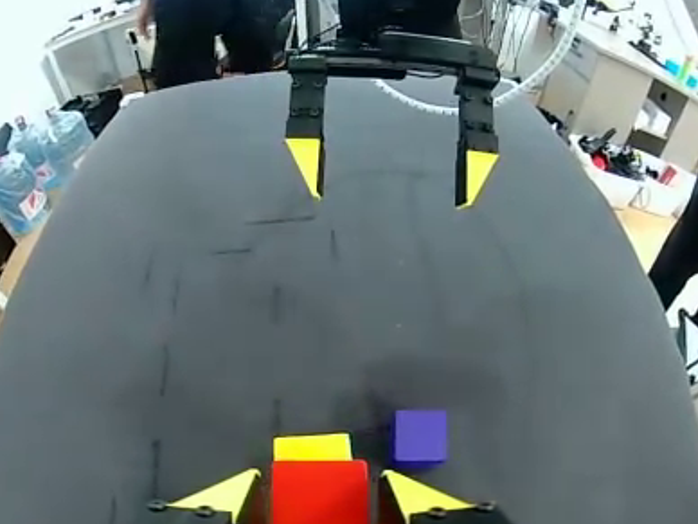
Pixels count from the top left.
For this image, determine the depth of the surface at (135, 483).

~188 mm

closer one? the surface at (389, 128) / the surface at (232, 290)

The surface at (232, 290)

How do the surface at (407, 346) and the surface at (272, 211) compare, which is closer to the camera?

The surface at (407, 346)

